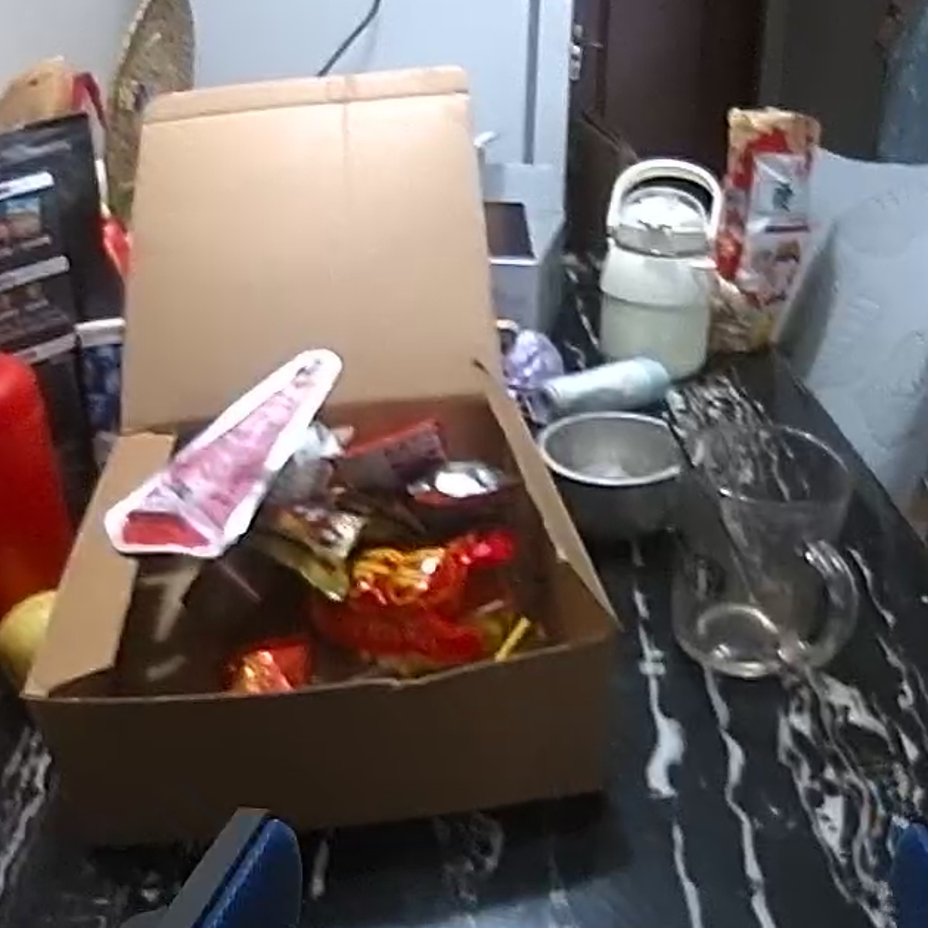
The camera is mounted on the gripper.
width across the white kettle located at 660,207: 9.4 cm
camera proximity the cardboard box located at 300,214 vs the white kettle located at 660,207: the cardboard box
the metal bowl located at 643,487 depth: 53.2 cm
